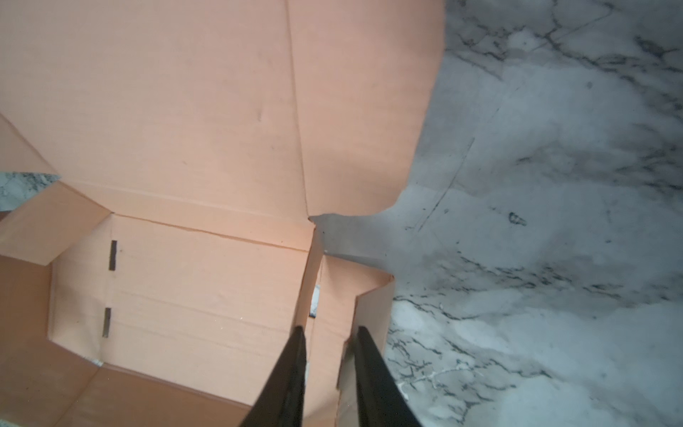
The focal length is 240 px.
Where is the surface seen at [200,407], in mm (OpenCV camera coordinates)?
(-83, 118, 151)

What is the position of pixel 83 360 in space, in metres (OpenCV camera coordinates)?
(-0.171, 0.099, 0.164)

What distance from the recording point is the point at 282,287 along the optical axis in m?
0.14

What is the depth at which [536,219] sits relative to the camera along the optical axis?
0.396ft

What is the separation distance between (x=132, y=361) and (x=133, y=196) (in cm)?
11.5

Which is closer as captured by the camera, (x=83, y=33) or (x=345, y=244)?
(x=83, y=33)

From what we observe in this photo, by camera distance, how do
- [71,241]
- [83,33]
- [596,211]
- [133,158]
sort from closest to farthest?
[83,33], [133,158], [596,211], [71,241]

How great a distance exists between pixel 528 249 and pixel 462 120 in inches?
2.77

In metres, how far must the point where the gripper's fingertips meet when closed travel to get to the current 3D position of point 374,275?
0.05

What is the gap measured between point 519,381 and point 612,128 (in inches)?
4.89

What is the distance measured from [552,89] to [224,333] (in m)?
0.22

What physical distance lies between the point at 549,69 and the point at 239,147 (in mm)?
152

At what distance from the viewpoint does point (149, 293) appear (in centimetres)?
15.7

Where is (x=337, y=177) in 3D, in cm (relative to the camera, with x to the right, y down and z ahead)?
(0.2, -0.9, 7.9)

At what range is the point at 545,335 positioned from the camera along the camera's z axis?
0.12m

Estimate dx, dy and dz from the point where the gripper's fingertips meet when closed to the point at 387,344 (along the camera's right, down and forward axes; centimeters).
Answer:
(3.1, 2.2, 4.1)

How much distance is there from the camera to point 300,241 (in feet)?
0.43

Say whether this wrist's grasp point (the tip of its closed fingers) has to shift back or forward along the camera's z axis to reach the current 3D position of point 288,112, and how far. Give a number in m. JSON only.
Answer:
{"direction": "back", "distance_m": 0.033}

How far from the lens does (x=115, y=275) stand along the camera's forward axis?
0.16 metres

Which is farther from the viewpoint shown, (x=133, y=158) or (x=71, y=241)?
(x=71, y=241)

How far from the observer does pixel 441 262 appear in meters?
0.13

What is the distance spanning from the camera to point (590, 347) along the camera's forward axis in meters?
0.12

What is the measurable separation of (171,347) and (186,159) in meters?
0.14

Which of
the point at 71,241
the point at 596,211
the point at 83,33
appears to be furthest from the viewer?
the point at 71,241

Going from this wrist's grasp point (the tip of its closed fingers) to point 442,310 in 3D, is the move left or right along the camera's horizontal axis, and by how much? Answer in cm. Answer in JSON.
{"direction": "right", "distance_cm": 6.0}

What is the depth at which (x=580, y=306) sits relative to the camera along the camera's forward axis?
0.12 metres

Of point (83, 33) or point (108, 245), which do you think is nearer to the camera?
point (83, 33)
